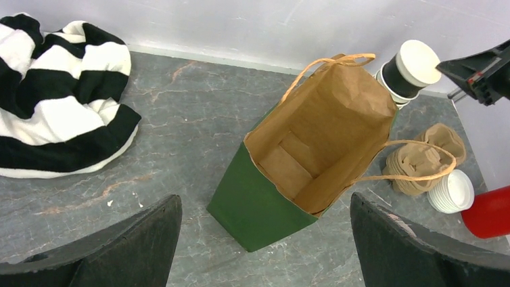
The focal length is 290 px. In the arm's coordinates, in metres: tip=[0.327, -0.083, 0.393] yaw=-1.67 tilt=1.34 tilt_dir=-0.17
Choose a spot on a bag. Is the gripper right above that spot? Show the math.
Bag: at (268, 210)
Spot straight below the gripper: (193, 272)
Gap right in the picture ≈ 0.059 m
Gap up in the picture ≈ 0.050 m
Picture right, in the arm's axes = (cos(yaw), sin(yaw)) = (cos(-1.67), sin(-1.67)) = (-0.099, -0.995)
Picture up, in the arm's axes = (-sin(yaw), cos(yaw)) = (0.995, -0.099)
Move = gap right * picture right + gap up * picture up = 0.059 * (-0.099, -0.995) + 0.050 * (0.995, -0.099) = (0.044, -0.064) m
New position = tip + move = (0.327, -0.083) + (0.044, -0.064) = (0.371, -0.147) m
Length of the move = sqrt(0.044^2 + (-0.064)^2) = 0.078 m
Lined up (within 0.02 m)? 0.078 >= 0.02, so no
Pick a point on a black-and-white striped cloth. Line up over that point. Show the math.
Black-and-white striped cloth: at (44, 101)
Spot straight below the gripper: (193, 272)
Gap right in the picture ≈ -0.237 m
Gap up in the picture ≈ 0.209 m
Picture right, in the arm's axes = (cos(yaw), sin(yaw)) = (cos(-1.67), sin(-1.67)) = (-0.099, -0.995)
Picture up, in the arm's axes = (-sin(yaw), cos(yaw)) = (0.995, -0.099)
Move = gap right * picture right + gap up * picture up = -0.237 * (-0.099, -0.995) + 0.209 * (0.995, -0.099) = (0.231, 0.215) m
New position = tip + move = (0.327, -0.083) + (0.231, 0.215) = (0.558, 0.132) m
Length of the move = sqrt(0.231^2 + 0.215^2) = 0.316 m
Lined up to begin with (within 0.02 m)? 0.316 >= 0.02, so no
